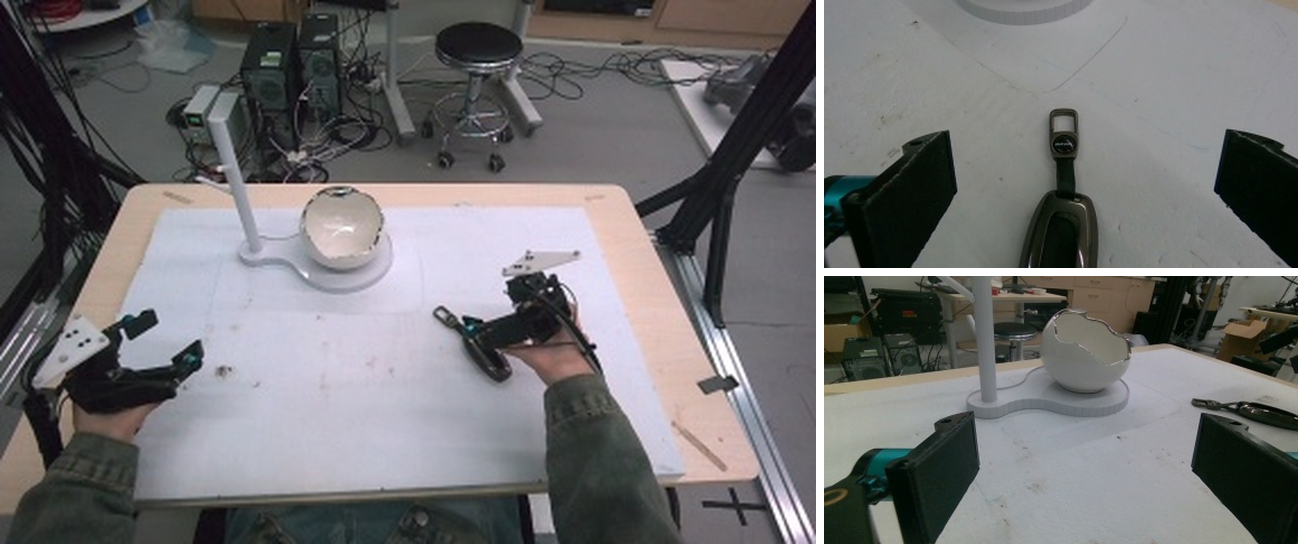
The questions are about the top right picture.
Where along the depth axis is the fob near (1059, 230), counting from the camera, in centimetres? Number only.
15.4
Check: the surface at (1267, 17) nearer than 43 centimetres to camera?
yes
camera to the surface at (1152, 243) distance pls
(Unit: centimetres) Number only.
16.5
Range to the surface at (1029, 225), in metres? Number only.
0.160
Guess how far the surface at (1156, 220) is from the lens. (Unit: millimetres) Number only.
171
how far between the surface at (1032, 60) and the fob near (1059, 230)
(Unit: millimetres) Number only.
148
